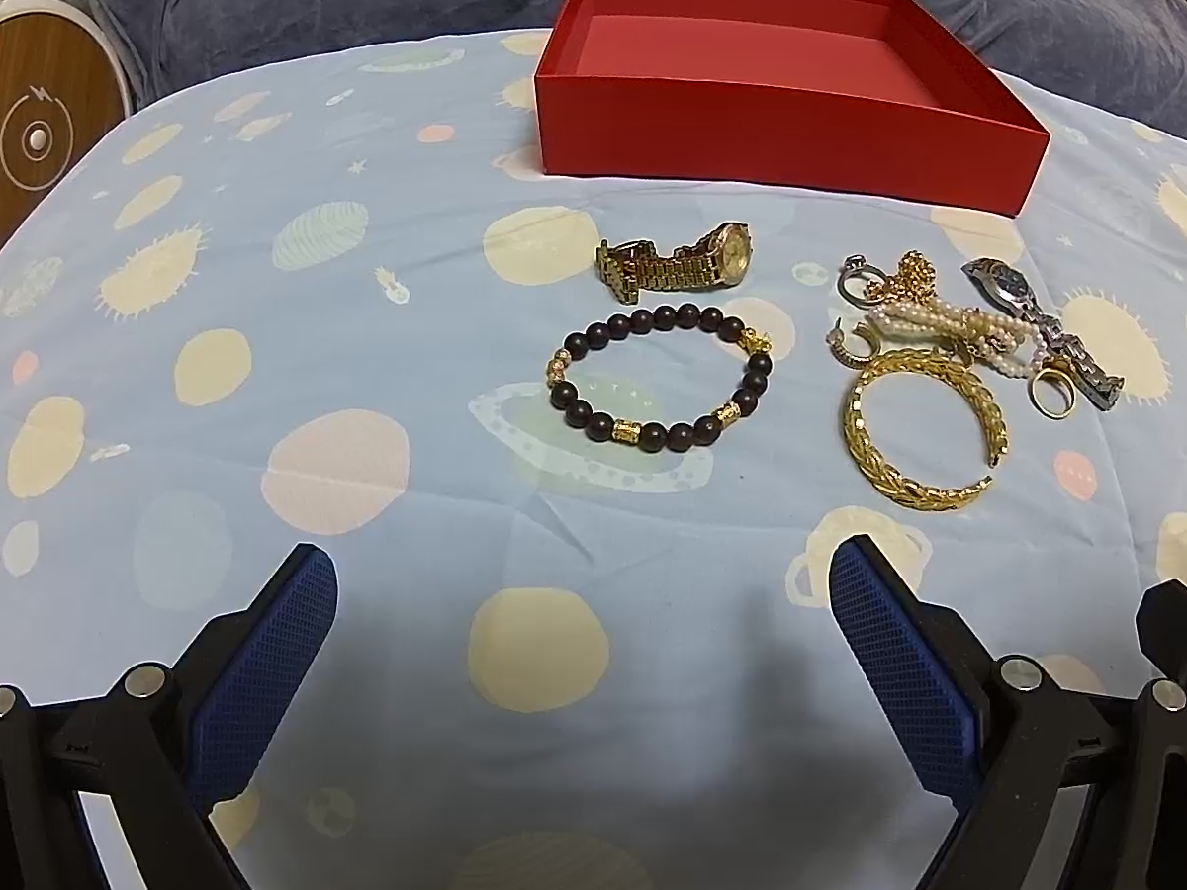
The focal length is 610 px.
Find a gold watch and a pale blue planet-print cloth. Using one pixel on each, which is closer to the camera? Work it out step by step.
Gold watch: pixel (718, 260), depth: about 21.0 cm
Pale blue planet-print cloth: pixel (586, 743), depth: about 12.5 cm
Comparison: 12.5 < 21.0
Answer: pale blue planet-print cloth
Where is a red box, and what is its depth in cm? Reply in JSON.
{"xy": [833, 104], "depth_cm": 22.3}
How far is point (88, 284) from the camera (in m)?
0.25
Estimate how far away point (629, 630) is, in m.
0.14
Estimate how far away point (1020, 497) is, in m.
0.16
